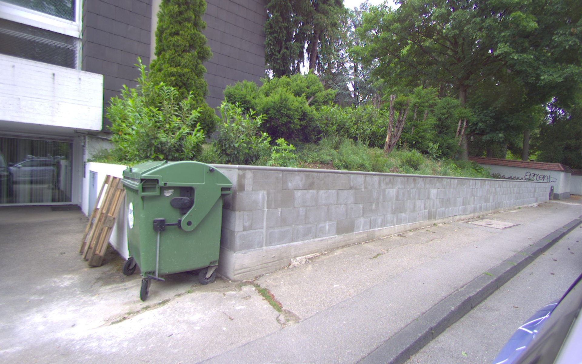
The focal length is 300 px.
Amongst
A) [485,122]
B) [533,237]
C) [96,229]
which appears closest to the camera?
[96,229]

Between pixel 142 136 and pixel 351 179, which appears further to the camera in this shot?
pixel 351 179

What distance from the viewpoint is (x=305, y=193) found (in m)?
4.55

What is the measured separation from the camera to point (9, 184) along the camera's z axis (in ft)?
28.5

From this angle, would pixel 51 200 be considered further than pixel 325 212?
Yes

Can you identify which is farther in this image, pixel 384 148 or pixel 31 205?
pixel 384 148

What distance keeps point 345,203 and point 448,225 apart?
3785 millimetres

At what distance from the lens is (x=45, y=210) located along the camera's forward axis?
789 cm

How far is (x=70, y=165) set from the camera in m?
9.47

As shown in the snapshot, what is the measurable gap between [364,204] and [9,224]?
738 centimetres

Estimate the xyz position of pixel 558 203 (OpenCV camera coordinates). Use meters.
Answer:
(13.88, 1.24, 15.39)

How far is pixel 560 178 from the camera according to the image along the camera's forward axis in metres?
19.2

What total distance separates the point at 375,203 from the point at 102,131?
23.1 ft

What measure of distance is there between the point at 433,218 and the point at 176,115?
636 cm

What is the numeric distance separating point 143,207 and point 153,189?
0.20m

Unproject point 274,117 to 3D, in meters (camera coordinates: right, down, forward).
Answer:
(-0.29, -1.33, 6.85)

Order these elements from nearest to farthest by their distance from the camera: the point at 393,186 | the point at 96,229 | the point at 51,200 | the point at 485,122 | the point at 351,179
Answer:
1. the point at 96,229
2. the point at 351,179
3. the point at 393,186
4. the point at 51,200
5. the point at 485,122

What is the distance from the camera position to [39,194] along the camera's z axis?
357 inches

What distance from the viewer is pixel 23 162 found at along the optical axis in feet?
28.7

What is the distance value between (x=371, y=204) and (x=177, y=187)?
12.1ft

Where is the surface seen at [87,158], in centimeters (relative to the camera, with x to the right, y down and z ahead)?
(-510, -48, 767)

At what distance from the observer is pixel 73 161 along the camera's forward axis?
939 centimetres

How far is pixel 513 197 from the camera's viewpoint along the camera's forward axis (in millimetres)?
12273
